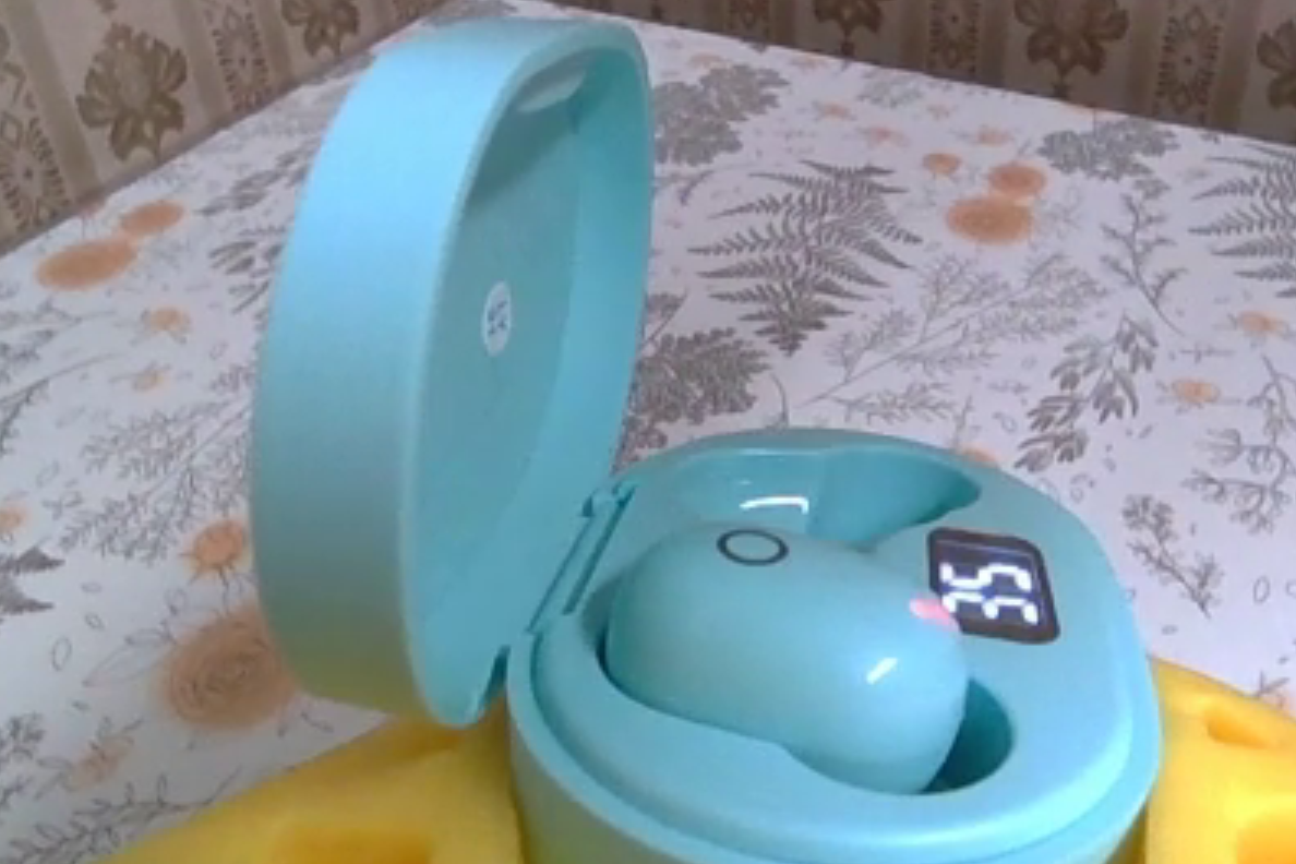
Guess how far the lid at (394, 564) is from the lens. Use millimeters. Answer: 58 mm
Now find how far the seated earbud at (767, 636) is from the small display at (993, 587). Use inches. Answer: 1 in
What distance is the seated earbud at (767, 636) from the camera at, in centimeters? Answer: 7 cm
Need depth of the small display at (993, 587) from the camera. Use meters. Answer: 0.09 m
